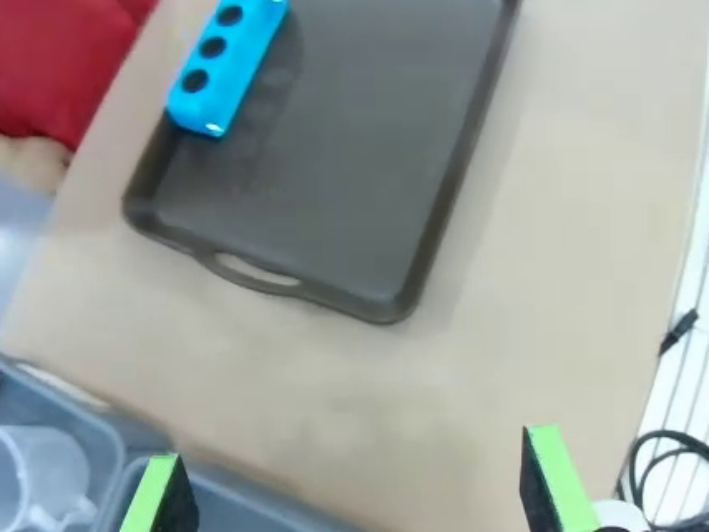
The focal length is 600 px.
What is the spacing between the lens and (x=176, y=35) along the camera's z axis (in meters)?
0.604

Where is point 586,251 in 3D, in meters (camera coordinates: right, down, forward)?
(0.209, -0.014, 0.515)

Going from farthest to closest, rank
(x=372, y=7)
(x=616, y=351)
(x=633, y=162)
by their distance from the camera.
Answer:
(x=372, y=7)
(x=633, y=162)
(x=616, y=351)

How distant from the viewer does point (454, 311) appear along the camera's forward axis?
0.512 metres

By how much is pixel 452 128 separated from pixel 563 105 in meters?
0.116

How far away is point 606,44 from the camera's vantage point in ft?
1.842

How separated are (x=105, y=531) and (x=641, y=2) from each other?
0.711 m

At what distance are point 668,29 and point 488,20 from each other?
0.671 ft

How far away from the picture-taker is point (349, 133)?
1.820 ft

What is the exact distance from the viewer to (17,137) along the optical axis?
0.638 metres

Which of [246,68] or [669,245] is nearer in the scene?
[669,245]

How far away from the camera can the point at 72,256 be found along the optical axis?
556mm

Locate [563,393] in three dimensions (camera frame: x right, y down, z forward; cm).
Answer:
(18.0, 10.7, 48.9)

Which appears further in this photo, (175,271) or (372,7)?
(372,7)

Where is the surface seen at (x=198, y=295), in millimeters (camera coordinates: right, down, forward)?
(-141, 26, 535)

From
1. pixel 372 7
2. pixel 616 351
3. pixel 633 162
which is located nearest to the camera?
pixel 616 351

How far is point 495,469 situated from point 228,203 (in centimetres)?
33.6

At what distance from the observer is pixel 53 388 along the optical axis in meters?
0.425

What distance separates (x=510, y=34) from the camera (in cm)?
54.0

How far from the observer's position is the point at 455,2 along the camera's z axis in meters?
0.582

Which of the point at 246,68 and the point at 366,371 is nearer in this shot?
the point at 366,371

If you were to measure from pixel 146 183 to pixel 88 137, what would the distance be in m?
0.109

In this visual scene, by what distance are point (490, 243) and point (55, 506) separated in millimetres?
432
